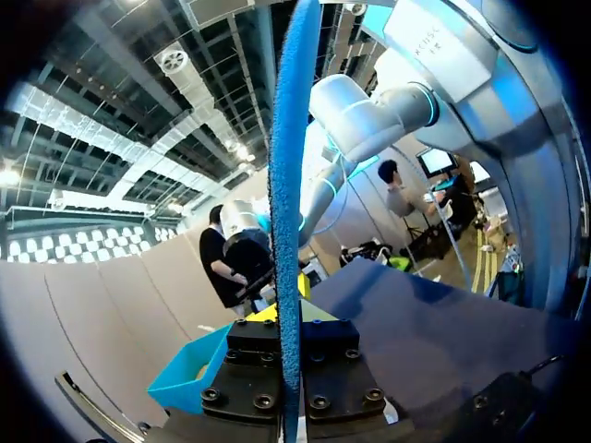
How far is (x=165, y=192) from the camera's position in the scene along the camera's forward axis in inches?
240.63

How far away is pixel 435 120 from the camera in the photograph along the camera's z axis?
0.350m

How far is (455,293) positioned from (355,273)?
540 mm

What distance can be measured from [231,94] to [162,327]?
582.7 cm

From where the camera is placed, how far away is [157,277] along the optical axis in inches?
79.29

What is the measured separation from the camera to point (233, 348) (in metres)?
0.070

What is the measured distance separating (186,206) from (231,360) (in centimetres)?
839.0

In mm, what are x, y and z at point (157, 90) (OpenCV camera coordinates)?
(-3185, -3164, 2874)

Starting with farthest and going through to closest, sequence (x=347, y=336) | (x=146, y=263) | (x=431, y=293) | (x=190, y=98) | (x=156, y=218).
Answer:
(x=156, y=218) > (x=190, y=98) > (x=146, y=263) > (x=431, y=293) > (x=347, y=336)

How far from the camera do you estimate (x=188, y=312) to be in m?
2.166

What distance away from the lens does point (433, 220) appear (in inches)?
65.18

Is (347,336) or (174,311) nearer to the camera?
(347,336)

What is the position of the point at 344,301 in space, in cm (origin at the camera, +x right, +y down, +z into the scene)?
(19.1, 28.1, 67.5)

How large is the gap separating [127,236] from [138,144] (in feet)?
11.977

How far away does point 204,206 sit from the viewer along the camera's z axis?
294.90 inches

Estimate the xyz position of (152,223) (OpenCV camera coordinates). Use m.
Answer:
(-5.684, -0.096, 6.400)

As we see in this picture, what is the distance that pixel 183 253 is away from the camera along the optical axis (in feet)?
8.059

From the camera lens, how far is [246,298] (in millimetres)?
332

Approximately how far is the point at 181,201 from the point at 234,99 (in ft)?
15.144

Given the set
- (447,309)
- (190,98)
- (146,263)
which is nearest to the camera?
(447,309)

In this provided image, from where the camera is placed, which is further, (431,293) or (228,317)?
(228,317)

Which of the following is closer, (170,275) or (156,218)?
(170,275)

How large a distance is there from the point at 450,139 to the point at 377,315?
52.5 cm
